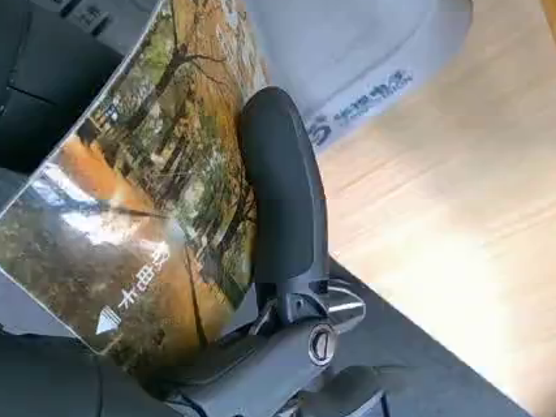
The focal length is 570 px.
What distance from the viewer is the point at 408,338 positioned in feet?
6.52

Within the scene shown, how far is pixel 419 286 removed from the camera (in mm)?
302

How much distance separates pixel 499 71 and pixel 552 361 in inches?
10.31

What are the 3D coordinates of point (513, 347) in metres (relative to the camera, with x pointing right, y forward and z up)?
(0.154, 0.365, -0.091)

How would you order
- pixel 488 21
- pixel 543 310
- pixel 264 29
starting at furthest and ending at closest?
pixel 543 310 → pixel 488 21 → pixel 264 29

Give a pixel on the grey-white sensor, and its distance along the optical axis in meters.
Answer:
[341,20], 0.150 meters

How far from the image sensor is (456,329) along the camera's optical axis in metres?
0.34

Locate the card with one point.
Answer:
(137, 235)

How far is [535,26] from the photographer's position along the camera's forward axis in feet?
0.64

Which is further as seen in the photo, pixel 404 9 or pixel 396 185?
pixel 396 185

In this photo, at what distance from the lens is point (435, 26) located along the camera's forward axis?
15.5 centimetres

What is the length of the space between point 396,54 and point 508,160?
10.7 centimetres

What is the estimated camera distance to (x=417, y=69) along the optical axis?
16.6cm

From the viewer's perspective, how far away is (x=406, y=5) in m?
0.15

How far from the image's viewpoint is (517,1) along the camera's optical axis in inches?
7.34

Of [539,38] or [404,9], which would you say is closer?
[404,9]

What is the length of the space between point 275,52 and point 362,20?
0.080 ft

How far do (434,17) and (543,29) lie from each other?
0.07 m

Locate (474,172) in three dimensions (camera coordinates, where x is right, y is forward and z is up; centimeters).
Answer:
(8.4, 24.5, 1.5)
